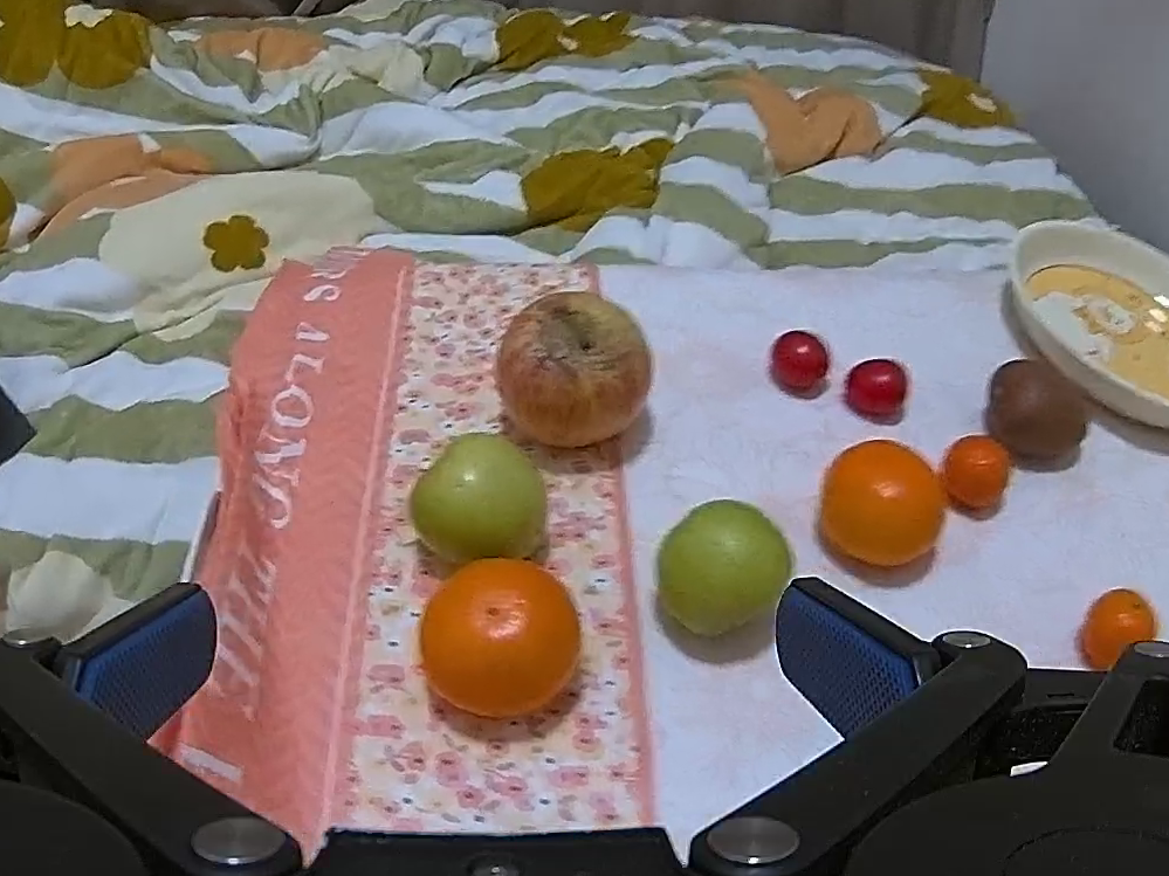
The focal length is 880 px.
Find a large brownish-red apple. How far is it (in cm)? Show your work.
Location: (572, 354)
Opposite edges: (496, 368), (651, 368)
Apparent size = 651 - 496 = 155 px
Actual size: about 6.8 cm
Depth = focal length * actual size / apparent size = 880 * 6.8 / 155 = 38.6 cm
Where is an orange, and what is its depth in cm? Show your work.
Location: (501, 635)
Opposite edges: (419, 638), (579, 638)
Apparent size = 579 - 419 = 160 px
Actual size: about 5.6 cm
Depth = focal length * actual size / apparent size = 880 * 5.6 / 160 = 30.8 cm
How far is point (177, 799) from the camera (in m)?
0.07
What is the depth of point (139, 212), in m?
0.84
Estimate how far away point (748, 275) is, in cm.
51.7
